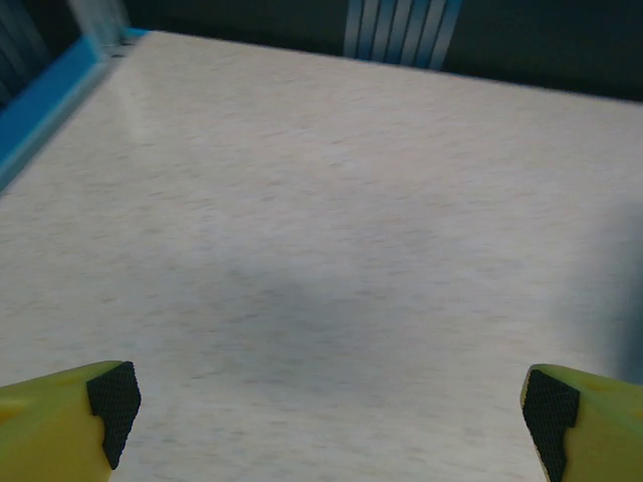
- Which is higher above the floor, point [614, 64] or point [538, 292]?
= point [614, 64]
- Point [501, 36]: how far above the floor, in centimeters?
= 4.4
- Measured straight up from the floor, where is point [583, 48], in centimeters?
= 4.3
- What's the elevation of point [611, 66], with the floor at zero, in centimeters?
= 2.8
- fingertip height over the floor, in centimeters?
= 16.5
